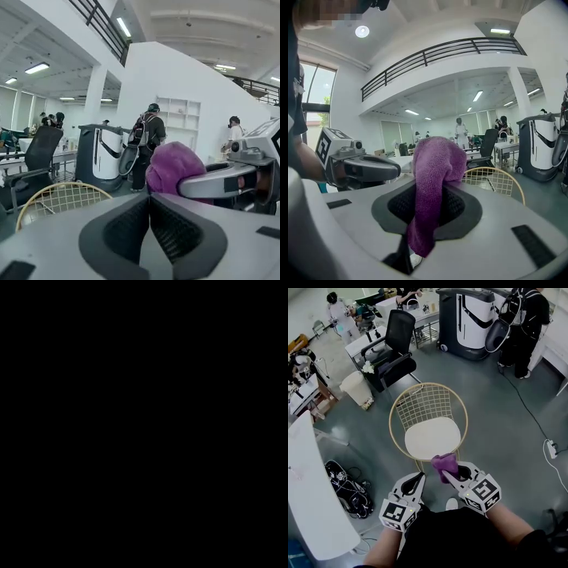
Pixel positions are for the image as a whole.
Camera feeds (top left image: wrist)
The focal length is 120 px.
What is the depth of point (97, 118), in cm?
243.7
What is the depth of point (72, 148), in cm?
214.0
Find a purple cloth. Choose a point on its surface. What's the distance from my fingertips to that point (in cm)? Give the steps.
Where the fingertips would meet: at (155, 188), depth ≈ 11.0 cm
Purple cloth: at (174, 166), depth ≈ 15.4 cm
Forward = object depth - fingertip depth = 15.4 - 11.0 = 4.4 cm
Right of the fingertips ≈ 2.7 cm
Down from the fingertips ≈ -0.9 cm
Straight-line distance = √(forward² + right² + down²) = √(4.4² + 2.7² + (-0.9)²) = 5.2 cm
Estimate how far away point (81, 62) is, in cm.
260.6
